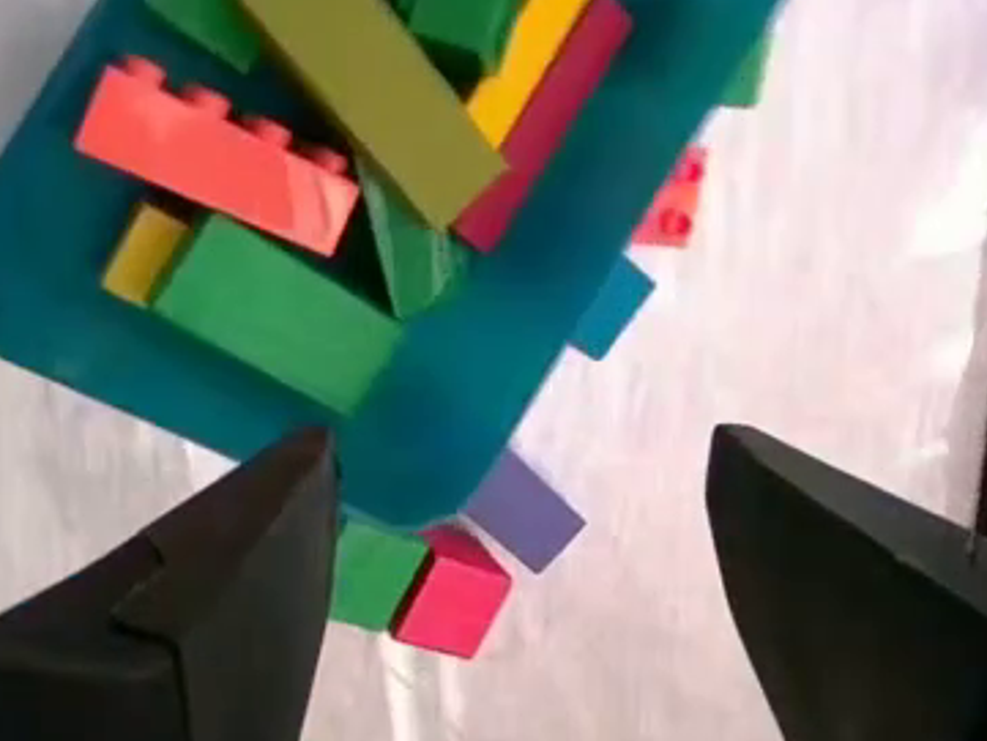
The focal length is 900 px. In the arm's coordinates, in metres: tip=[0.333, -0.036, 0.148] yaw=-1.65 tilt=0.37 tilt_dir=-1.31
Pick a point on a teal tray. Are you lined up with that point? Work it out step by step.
Teal tray: at (378, 192)
Going straight down, the gripper lands at: (302, 294)
Offset right in the image ≈ 0.018 m
Offset up in the image ≈ 0.025 m
Image right, in the arm's axes = (cos(yaw), sin(yaw)) = (cos(-1.65), sin(-1.65)) = (-0.079, -0.997)
Image up, in the arm's axes = (-sin(yaw), cos(yaw)) = (0.997, -0.079)
Move = offset right × image right + offset up × image up = 0.018 × (-0.079, -0.997) + 0.025 × (0.997, -0.079) = (0.024, -0.020) m
New position = tip + move = (0.333, -0.036) + (0.024, -0.020) = (0.357, -0.056) m
Distance to move = √(0.024² + (-0.020)²) = 0.031 m
Lined up (within 0.02 m)? 0.031 ≥ 0.02, so no
